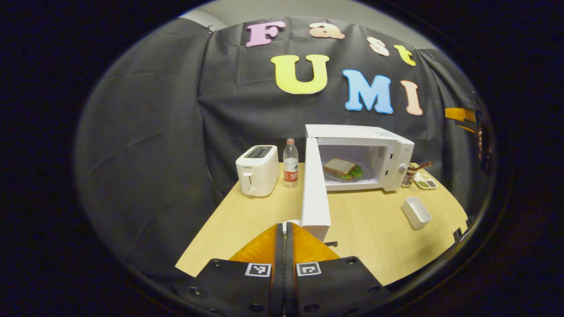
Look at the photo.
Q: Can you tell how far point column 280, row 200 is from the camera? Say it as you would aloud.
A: fifty-four centimetres
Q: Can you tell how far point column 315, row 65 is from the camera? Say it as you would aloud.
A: sixty-three centimetres
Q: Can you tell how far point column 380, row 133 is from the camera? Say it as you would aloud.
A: fifty centimetres
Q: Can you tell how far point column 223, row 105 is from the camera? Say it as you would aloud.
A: seventy-two centimetres
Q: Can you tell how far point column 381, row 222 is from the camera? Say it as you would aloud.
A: thirty-seven centimetres
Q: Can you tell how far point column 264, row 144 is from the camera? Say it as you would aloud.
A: eighty-three centimetres
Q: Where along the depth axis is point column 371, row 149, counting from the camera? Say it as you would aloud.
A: sixty centimetres
